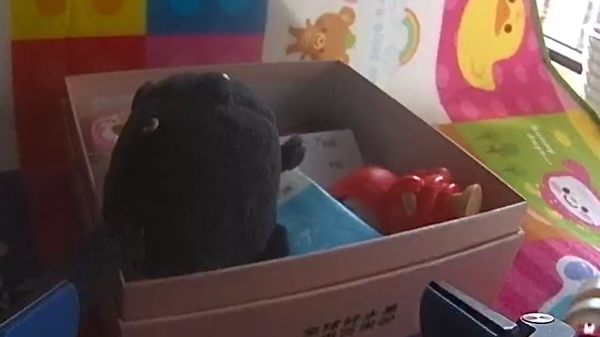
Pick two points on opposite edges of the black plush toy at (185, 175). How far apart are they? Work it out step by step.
Actual span ≈ 6.7 cm
Endpoints: (110, 165), (277, 189)
Span in the image = √((277 − 110)² + (189 − 165)²) = 169 px
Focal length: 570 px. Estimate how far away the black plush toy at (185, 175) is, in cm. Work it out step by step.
Distance from the camera = focal length × actual span / span in the image = 570 × 6.7 / 169 = 22.6 cm
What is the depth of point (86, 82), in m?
0.342
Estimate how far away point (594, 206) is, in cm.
49.4
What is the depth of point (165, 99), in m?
0.216
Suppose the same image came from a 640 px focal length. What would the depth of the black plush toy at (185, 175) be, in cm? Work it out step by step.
Distance from the camera = focal length × actual span / span in the image = 640 × 6.7 / 169 = 25.4 cm
